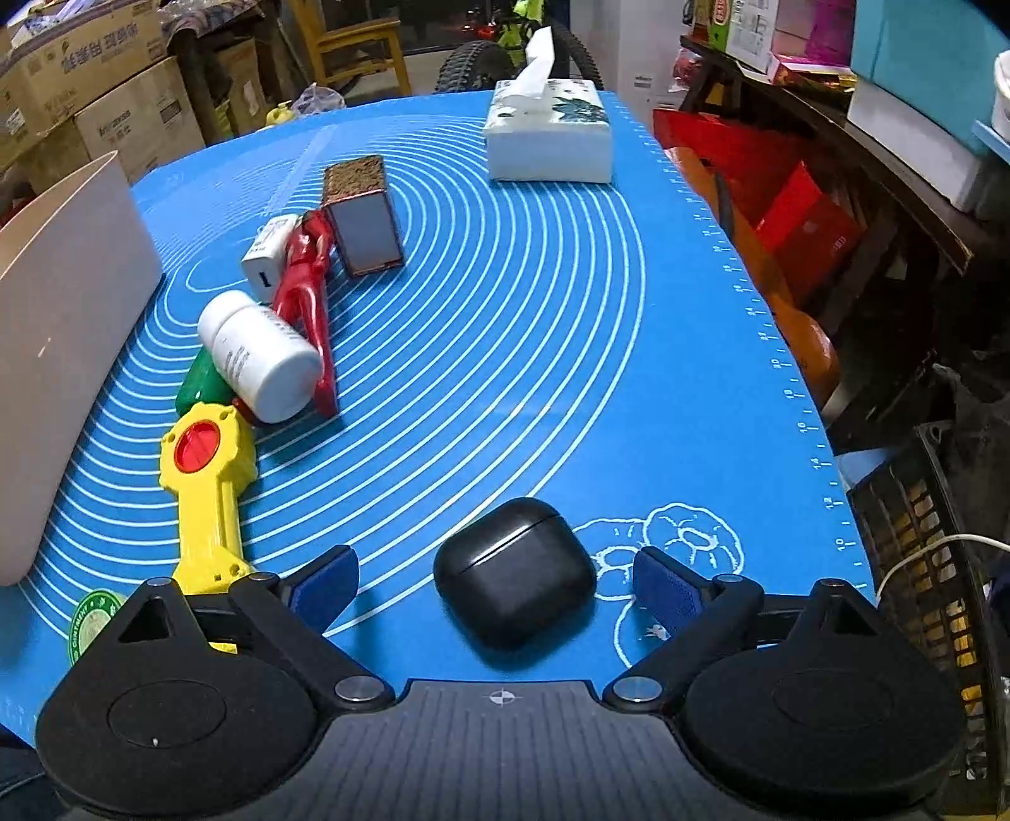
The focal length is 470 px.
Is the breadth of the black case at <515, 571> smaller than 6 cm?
Yes

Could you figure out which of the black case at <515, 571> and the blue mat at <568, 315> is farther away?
blue mat

